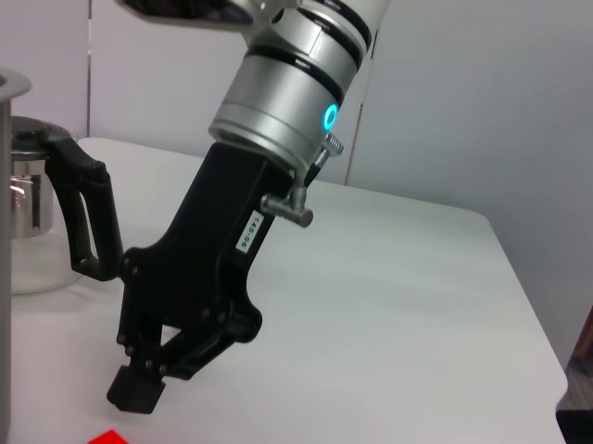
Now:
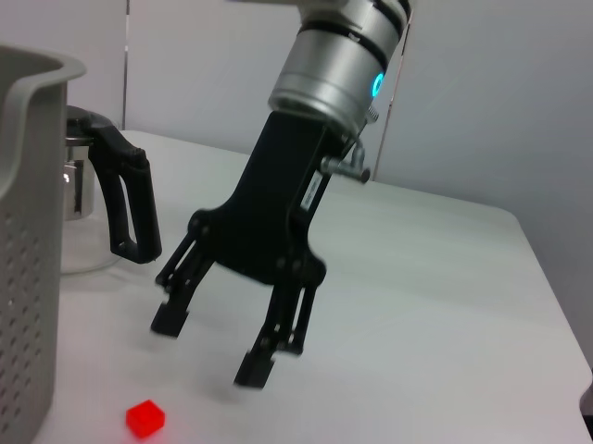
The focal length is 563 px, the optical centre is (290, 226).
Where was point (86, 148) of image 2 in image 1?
[43, 162]
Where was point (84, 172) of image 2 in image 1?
[41, 187]
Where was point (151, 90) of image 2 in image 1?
[115, 95]
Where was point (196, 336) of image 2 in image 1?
hidden
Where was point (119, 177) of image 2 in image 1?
[78, 191]
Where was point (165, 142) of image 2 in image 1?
[131, 149]
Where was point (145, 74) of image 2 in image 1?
[109, 79]
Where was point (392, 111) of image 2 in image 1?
[363, 111]
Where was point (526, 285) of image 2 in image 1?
[499, 289]
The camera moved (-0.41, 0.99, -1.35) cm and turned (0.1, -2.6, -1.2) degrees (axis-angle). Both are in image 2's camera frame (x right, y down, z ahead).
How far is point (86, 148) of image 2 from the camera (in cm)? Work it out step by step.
Same point in image 1: (43, 162)
Lens distortion: small
Corrected for the turn = (43, 162) rotated by (-0.1, 2.6, 1.2) degrees = (74, 159)
Parallax in x = 74 - 86 = -12 px
Pixels from centre = 74 - 290 = -216 px
Depth = (focal length · move right - pixels from centre · move ahead) / parallax = (563 · (-0.41) - (-216) · (-1.35)) / (-12) = (-230.83 - 291.6) / (-12) = -522.43 / (-12) = 43.5 cm
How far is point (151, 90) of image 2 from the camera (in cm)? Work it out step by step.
Same point in image 1: (115, 95)
Lens distortion: small
Corrected for the turn = (115, 95) rotated by (-0.1, 2.6, 1.2) degrees = (145, 94)
Parallax in x = 145 - 151 = -6 px, too small to triangulate
Depth ≈ 84.8 cm
